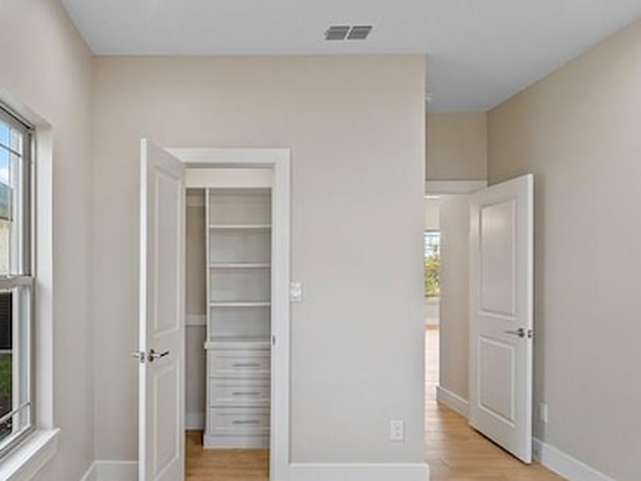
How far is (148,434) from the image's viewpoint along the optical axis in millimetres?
2348

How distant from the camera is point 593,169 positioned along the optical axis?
11.0 ft

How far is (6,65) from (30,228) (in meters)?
0.78

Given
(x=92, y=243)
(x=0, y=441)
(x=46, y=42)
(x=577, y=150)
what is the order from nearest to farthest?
(x=0, y=441) → (x=46, y=42) → (x=92, y=243) → (x=577, y=150)

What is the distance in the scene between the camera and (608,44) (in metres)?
3.28

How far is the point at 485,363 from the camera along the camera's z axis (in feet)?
13.5

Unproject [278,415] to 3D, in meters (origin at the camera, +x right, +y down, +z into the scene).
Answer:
(-0.27, 1.09, 2.97)

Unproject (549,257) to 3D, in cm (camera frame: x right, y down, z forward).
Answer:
(152, 14, 372)

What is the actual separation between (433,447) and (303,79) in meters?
2.82

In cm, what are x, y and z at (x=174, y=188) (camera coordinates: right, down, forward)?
(-88, -31, 285)

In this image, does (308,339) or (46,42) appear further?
(308,339)

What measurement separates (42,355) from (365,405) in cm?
193

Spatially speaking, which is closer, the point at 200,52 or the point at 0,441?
the point at 0,441

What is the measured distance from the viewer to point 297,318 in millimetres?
3070

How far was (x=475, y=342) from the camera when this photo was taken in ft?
14.0

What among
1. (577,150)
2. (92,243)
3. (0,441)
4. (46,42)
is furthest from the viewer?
(577,150)

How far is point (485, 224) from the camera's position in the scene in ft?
13.9

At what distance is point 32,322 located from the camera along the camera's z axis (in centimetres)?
209

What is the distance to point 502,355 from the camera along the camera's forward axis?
390 centimetres

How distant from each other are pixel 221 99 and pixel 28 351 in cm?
187

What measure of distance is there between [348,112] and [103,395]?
2343 millimetres

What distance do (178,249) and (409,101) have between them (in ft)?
5.56

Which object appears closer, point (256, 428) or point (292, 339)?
point (292, 339)
